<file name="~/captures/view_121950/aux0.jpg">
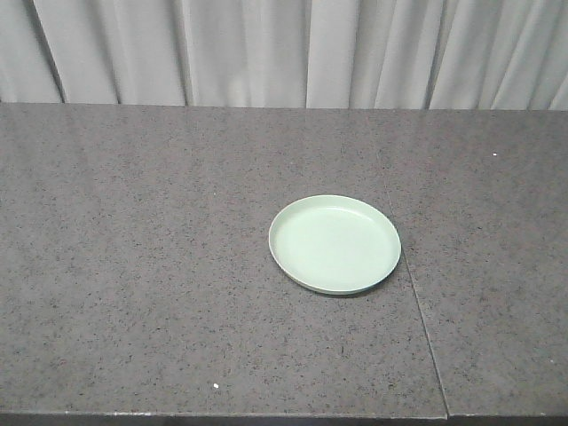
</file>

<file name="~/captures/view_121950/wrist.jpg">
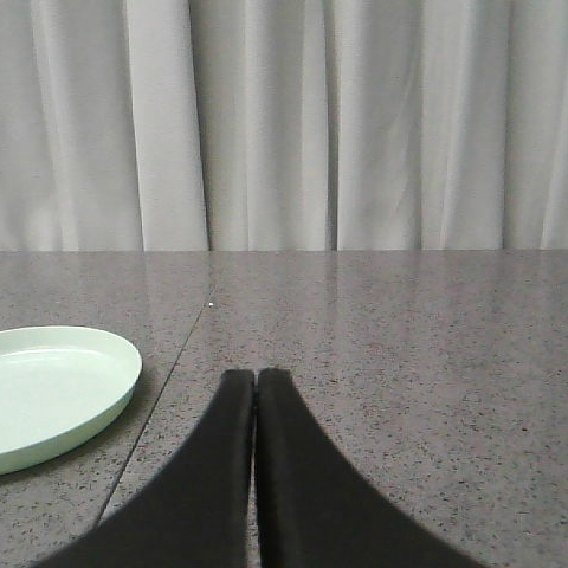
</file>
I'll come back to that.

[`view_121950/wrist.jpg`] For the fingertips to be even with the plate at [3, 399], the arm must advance twenty-five centimetres.
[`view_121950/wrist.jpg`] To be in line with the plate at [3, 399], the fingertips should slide seventeen centimetres left.
